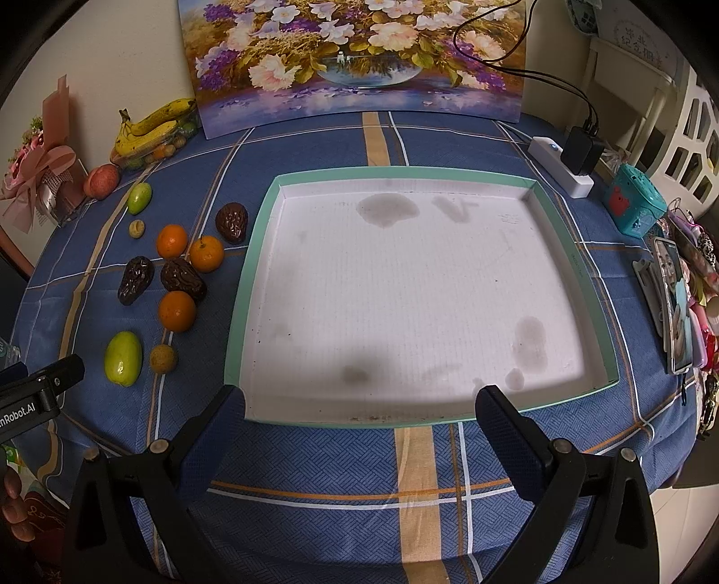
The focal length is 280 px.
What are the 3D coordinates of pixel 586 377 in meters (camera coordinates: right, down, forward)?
(0.191, 0.058, 0.166)

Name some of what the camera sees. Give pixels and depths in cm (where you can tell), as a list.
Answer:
- power strip (562, 173): 27.0 cm
- flower painting (355, 59)

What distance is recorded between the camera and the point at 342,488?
0.15 m

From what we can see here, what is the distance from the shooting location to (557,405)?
6.30 inches

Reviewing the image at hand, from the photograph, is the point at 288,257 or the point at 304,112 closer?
the point at 288,257

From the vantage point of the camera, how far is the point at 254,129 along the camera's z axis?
0.37m

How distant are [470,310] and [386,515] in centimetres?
15.9

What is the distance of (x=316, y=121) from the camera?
1.187 feet

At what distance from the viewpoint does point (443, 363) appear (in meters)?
0.18

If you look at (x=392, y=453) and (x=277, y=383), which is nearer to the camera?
(x=392, y=453)

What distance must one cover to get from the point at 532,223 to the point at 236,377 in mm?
307

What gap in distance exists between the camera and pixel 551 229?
0.23 m

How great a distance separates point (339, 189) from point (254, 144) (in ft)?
0.66

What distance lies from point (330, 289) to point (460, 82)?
0.42 meters

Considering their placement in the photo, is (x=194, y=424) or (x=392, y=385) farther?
(x=392, y=385)

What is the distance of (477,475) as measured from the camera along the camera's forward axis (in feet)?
0.47

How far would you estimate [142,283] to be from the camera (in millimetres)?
219

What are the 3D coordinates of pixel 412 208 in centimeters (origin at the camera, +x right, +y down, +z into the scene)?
(5.3, -9.7, 25.3)
